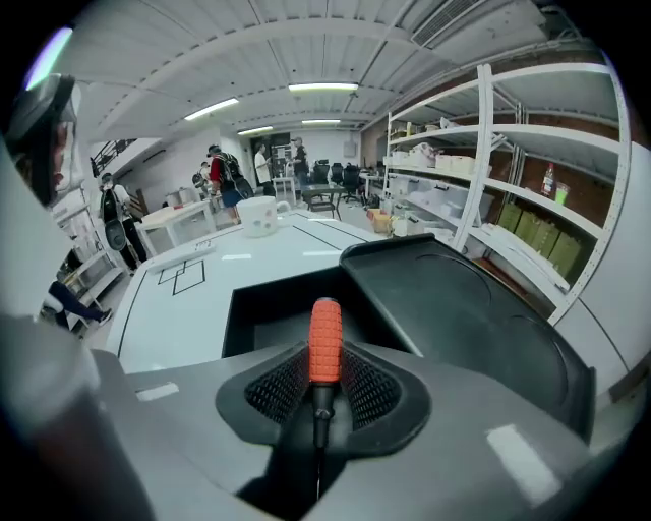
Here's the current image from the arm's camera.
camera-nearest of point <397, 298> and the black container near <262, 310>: point <397, 298>
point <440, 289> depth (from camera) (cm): 12.6
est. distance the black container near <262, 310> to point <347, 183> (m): 5.123
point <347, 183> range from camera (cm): 452.3
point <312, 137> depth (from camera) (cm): 478.4
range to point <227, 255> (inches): 12.4
